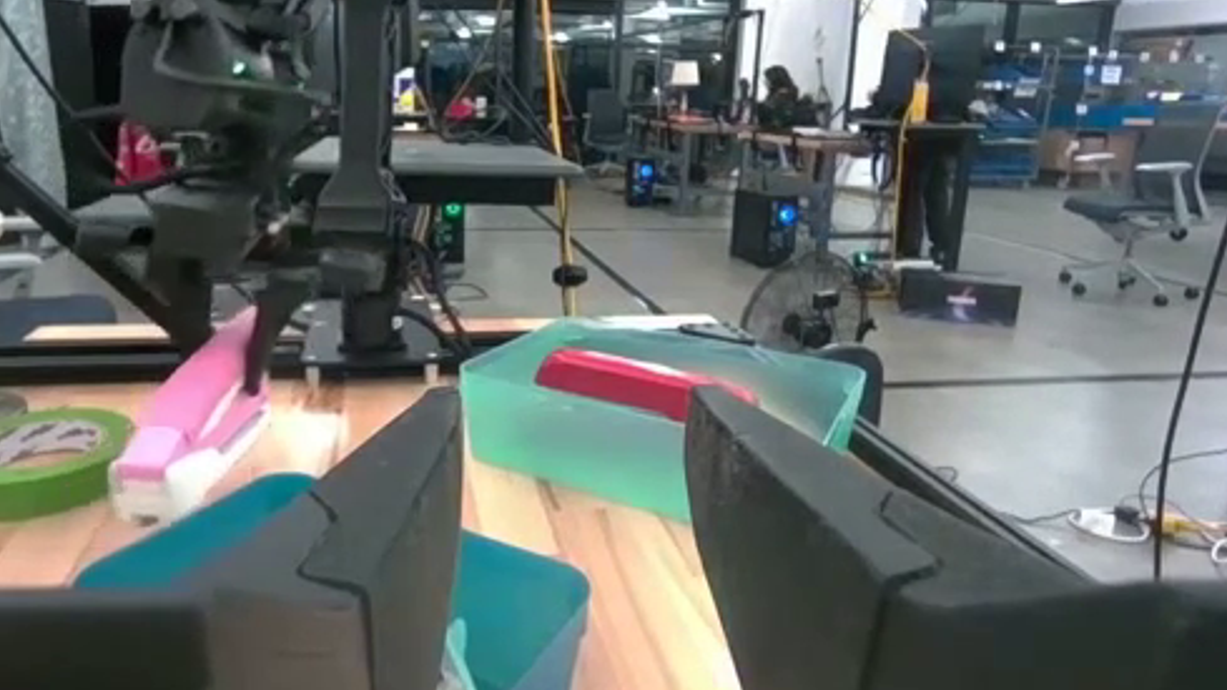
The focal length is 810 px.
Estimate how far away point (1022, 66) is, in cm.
533.7
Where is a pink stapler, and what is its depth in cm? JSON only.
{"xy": [196, 425], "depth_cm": 45.2}
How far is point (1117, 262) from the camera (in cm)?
444.7
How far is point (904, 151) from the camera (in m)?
3.843
